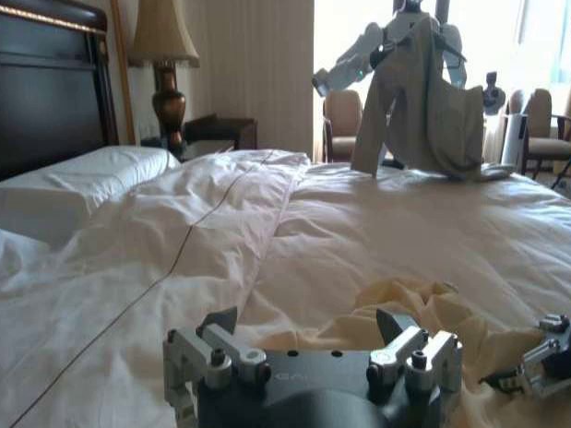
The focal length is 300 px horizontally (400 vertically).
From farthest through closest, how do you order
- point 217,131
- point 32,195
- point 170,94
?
point 217,131, point 170,94, point 32,195

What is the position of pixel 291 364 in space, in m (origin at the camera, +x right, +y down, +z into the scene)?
(0.003, 0.048, 0.128)

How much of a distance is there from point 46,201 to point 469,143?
151.6 cm

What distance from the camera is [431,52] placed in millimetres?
1230

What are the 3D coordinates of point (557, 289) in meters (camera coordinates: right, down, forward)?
(0.556, 0.115, 0.590)

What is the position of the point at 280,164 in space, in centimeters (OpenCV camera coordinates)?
(-1.9, -17.8, 143.0)

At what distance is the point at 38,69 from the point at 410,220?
1569 millimetres

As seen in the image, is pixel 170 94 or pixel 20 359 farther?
pixel 170 94

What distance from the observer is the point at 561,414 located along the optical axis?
0.36 m

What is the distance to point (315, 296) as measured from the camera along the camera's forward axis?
0.61 metres

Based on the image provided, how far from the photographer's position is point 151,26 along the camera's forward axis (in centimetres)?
181.3

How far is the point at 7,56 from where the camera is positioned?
1.18 meters

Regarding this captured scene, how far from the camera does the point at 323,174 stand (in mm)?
1393

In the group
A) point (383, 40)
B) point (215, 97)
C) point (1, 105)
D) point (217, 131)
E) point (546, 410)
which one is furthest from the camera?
point (215, 97)

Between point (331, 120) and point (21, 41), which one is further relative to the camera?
point (331, 120)

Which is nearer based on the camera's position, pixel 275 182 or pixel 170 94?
pixel 275 182

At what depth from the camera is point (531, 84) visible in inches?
148.40

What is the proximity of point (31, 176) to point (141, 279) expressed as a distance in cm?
79.8

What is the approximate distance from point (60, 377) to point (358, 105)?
3.51 m

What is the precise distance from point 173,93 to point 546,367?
2.06m

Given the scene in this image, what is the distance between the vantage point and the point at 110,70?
67.96 inches

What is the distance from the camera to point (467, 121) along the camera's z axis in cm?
121.0

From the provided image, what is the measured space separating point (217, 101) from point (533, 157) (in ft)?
11.67
